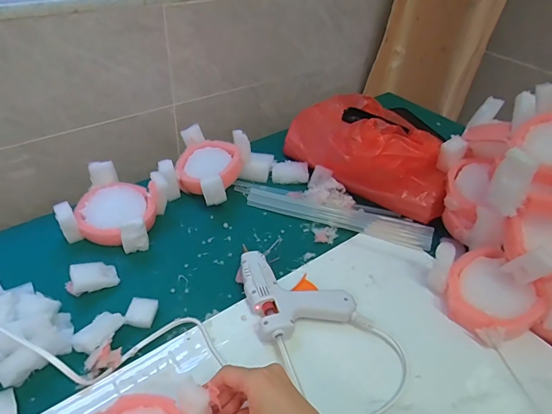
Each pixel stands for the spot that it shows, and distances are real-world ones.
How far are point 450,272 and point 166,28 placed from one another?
1.842 ft

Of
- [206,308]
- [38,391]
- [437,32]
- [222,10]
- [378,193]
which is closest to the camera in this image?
[38,391]

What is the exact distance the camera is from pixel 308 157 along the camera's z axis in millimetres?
615

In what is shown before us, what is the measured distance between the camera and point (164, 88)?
0.684 metres

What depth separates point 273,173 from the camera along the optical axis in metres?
0.633

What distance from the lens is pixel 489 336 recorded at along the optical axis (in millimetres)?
419

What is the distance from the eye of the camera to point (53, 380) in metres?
0.370

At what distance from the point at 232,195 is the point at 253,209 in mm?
45

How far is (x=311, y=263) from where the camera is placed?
1.619ft

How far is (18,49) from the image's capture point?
0.515 meters

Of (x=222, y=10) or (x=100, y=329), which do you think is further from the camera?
(x=222, y=10)

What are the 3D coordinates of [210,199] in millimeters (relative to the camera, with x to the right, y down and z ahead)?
(-93, -10, 544)

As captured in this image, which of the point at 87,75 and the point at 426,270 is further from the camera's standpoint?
the point at 87,75

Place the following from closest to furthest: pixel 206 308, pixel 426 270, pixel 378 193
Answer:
pixel 206 308
pixel 426 270
pixel 378 193

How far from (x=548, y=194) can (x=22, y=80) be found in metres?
0.678

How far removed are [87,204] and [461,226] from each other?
0.502m

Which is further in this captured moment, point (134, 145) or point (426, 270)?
point (134, 145)

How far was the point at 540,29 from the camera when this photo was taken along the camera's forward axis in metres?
1.056

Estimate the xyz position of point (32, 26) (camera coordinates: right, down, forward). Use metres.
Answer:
(-0.325, -0.241, 0.512)

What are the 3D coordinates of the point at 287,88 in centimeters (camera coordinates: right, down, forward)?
(2.6, -26.9, 87.4)

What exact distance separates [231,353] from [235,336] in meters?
0.020

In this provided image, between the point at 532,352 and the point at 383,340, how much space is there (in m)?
0.166

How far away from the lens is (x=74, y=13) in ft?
1.753
